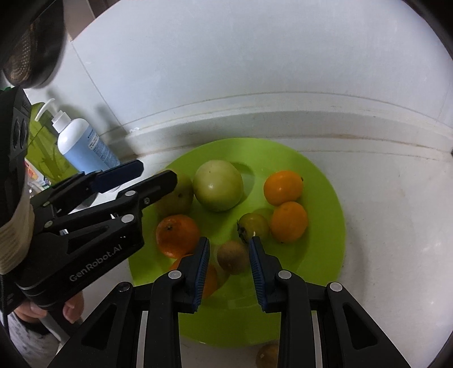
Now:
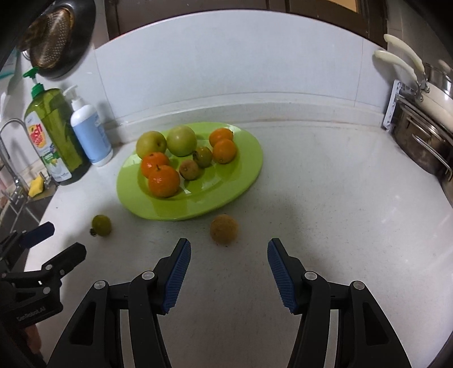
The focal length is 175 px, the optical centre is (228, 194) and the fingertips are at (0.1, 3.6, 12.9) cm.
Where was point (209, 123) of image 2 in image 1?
[259, 141]
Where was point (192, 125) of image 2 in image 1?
[234, 142]
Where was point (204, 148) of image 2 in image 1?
[256, 216]
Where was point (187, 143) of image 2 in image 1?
[227, 195]
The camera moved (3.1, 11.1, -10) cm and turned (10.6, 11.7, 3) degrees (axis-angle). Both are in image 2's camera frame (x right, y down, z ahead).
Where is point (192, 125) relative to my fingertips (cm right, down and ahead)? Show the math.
Match in image 1: (234, 142)
Lens distortion: too large to triangulate
Estimated depth ≈ 31.4 cm
Right of the camera ≈ -6.9 cm
Down from the camera ≈ -13.3 cm
Offset = (right, down, depth) − fingertips = (-6.9, -13.3, 31.4) − (0.1, 3.6, 12.9) = (-7.0, -16.9, 18.5) cm
Between the fingers? no
